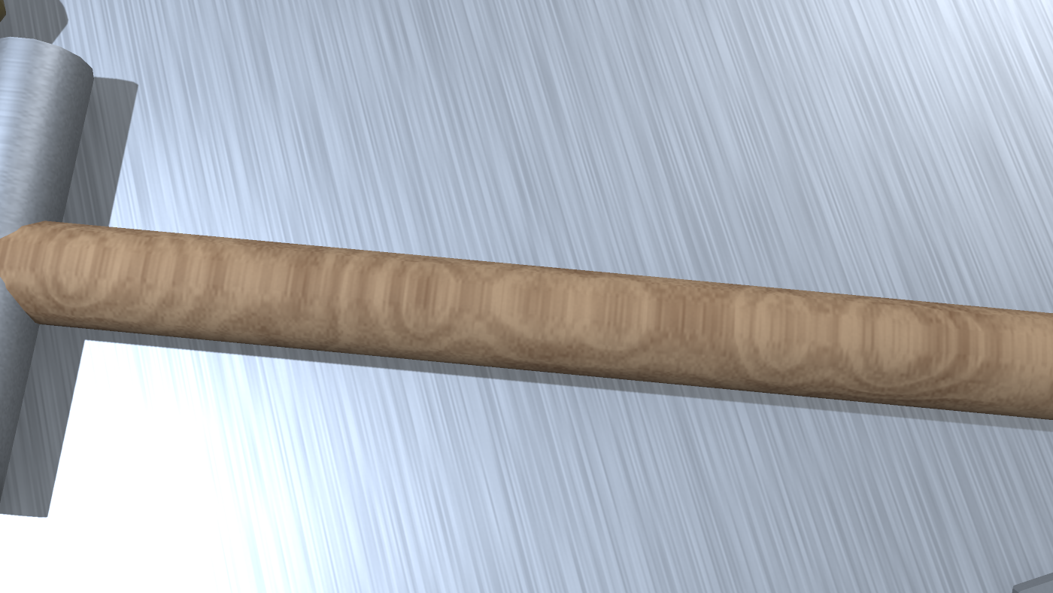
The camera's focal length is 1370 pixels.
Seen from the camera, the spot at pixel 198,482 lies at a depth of 325 millimetres.
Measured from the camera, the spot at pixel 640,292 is 314 millimetres away.
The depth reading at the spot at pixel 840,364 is 309 millimetres.
